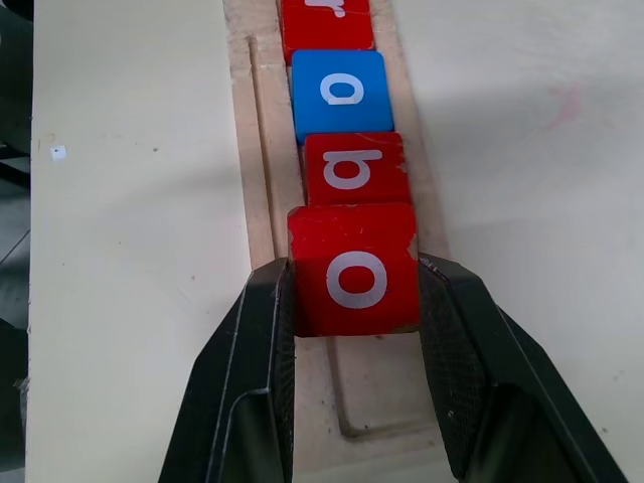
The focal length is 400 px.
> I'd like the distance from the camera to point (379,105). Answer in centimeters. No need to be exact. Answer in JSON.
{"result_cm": 13}
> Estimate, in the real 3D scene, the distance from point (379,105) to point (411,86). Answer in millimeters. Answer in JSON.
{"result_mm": 23}
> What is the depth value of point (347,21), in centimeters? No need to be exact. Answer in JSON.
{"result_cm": 13}
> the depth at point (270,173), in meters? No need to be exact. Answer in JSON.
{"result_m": 0.13}
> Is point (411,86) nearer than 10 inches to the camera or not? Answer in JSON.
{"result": true}
